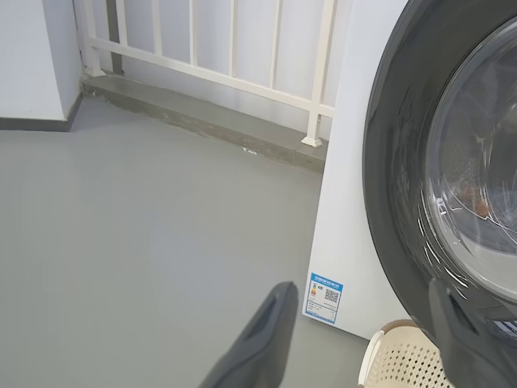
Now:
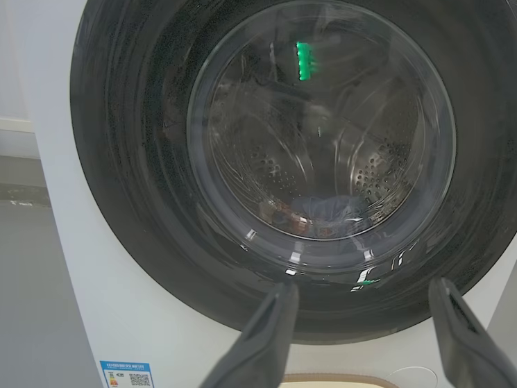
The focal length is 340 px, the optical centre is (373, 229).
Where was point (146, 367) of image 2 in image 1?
[340, 287]
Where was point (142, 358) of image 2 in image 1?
[341, 281]
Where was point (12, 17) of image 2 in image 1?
[352, 19]
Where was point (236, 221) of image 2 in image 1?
[445, 193]
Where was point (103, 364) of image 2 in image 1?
[313, 276]
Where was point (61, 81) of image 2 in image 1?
[367, 68]
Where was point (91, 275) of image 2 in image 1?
[332, 208]
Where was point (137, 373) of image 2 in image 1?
[332, 290]
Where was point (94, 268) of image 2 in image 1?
[336, 204]
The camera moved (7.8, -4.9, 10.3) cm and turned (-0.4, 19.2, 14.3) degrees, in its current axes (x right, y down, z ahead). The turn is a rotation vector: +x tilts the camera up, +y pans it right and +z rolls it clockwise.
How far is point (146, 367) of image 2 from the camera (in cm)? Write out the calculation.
Match in image 1: (340, 287)
Lens distortion: too large to triangulate
Estimated depth ≈ 43.8 cm
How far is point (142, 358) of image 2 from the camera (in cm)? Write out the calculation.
Match in image 1: (341, 281)
Lens distortion: too large to triangulate
Estimated depth ≈ 43.1 cm
